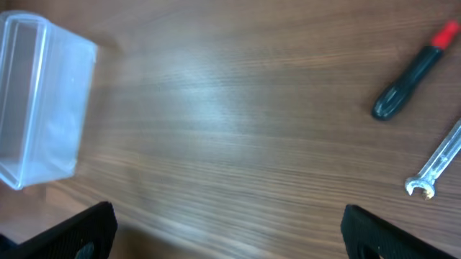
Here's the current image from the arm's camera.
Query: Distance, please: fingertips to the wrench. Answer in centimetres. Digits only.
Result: 22
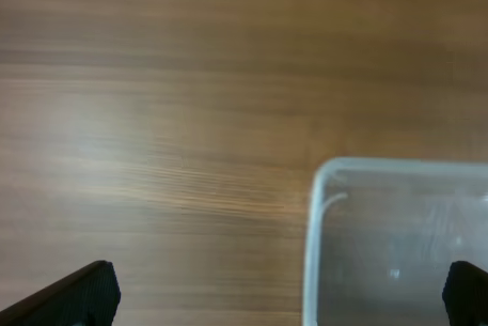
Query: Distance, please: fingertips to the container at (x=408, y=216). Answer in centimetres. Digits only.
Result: 28
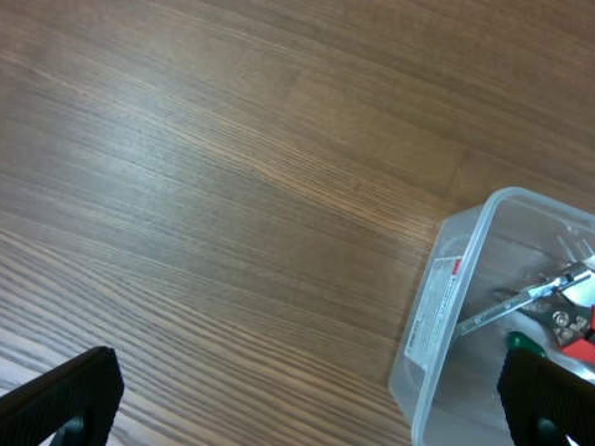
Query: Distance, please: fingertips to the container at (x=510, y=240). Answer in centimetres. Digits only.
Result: 32
